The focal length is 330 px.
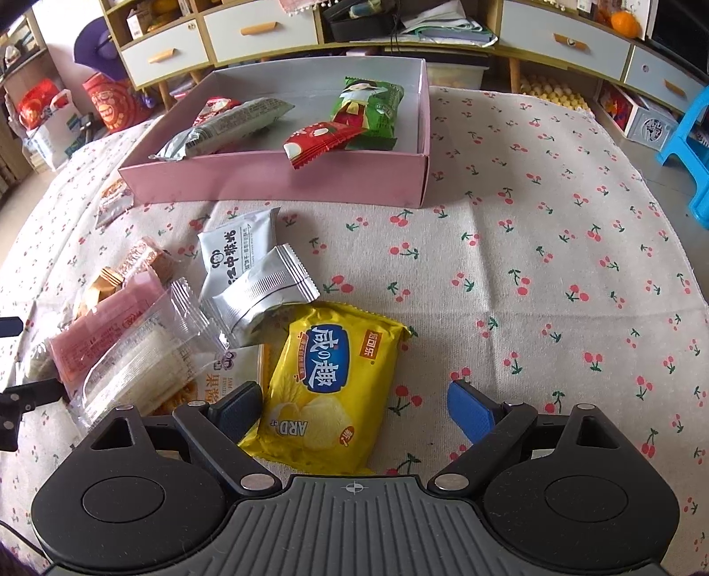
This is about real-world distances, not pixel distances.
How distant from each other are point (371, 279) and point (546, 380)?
11.5 centimetres

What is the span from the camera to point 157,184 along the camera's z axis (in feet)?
0.739

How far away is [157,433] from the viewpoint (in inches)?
2.94

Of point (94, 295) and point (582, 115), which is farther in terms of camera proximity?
point (582, 115)

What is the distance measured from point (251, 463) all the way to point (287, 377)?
8.2 cm

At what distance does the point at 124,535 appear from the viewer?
0.034m

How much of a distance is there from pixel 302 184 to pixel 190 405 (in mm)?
169

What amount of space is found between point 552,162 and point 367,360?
247 mm

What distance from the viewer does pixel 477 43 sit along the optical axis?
0.685 meters

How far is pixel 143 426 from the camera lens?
0.071 m

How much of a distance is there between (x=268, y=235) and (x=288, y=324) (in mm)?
63

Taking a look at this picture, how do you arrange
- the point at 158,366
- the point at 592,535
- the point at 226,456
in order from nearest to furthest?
the point at 592,535, the point at 226,456, the point at 158,366

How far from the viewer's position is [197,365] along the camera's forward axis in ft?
0.501

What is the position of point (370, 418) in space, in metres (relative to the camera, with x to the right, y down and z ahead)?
(0.006, 0.049, 0.138)

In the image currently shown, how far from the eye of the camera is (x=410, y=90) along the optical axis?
0.989 feet

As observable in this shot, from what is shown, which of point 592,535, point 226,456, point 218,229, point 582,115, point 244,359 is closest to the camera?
point 592,535

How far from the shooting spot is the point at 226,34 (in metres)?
0.734

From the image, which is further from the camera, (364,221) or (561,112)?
(561,112)

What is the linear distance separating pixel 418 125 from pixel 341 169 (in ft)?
0.398

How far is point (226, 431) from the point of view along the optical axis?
95 mm

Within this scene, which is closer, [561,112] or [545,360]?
[545,360]

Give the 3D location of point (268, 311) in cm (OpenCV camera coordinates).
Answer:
(-4.4, 0.3, 16.3)

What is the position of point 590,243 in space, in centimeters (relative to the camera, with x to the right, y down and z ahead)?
(16.8, -4.4, 19.2)
